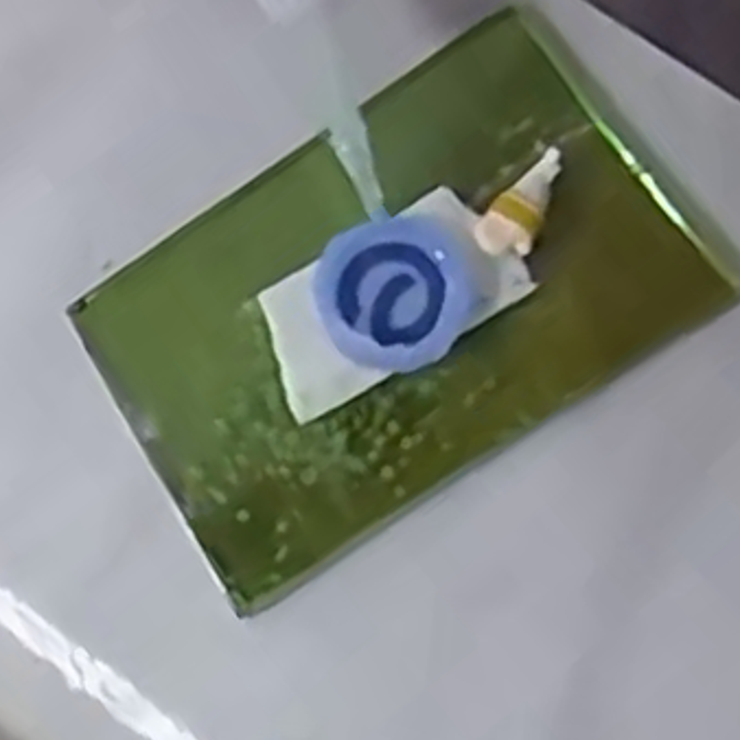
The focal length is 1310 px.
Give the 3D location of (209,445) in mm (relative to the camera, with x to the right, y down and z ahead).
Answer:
(-29, 13, 230)

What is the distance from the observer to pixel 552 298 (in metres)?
0.23

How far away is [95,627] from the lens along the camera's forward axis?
0.747ft

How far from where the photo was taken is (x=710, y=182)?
0.797ft

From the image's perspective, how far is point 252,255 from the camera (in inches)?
9.39

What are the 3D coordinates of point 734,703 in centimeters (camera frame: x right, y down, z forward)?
(6.1, 5.6, 22.3)

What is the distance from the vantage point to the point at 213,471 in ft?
0.75

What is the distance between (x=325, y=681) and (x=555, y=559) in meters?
0.04

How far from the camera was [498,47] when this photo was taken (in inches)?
9.69

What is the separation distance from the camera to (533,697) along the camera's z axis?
224 mm

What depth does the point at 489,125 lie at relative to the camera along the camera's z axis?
0.24m

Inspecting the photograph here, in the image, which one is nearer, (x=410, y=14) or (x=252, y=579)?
(x=252, y=579)

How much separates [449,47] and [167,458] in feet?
0.30

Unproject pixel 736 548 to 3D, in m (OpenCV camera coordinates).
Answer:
(0.063, 0.031, 0.229)

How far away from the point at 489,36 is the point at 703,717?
0.13 meters

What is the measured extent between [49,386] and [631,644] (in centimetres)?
11.3

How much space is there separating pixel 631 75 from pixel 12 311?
0.402 ft

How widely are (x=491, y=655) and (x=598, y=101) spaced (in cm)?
10.3

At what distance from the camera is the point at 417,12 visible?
0.25 meters
